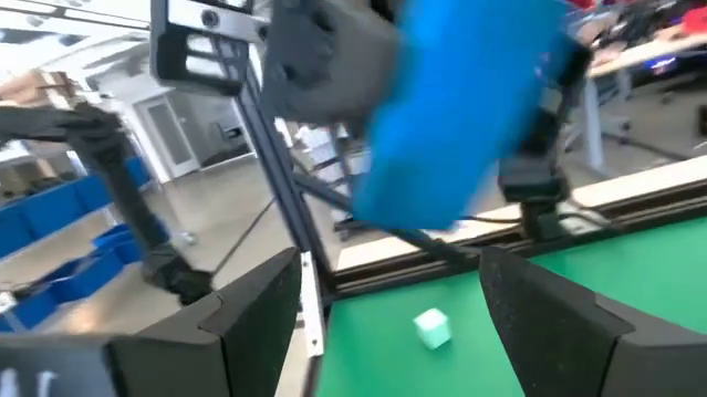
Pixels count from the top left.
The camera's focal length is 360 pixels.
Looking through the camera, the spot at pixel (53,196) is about 2.554 meters away.
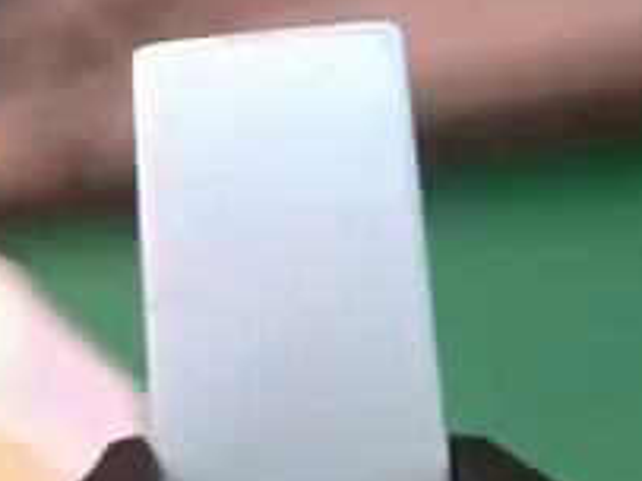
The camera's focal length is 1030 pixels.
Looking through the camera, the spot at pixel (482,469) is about 0.097 meters away.
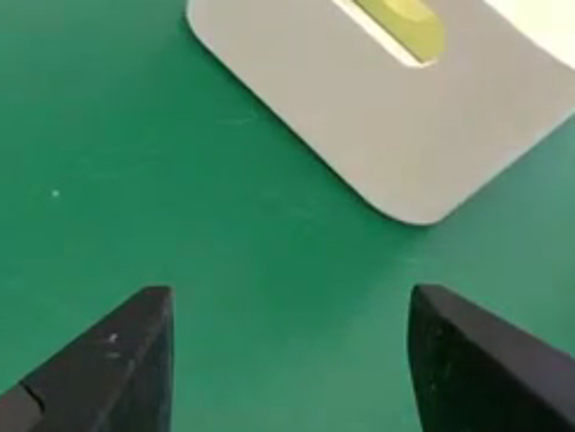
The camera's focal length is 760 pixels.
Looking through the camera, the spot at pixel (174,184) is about 0.223 meters away.
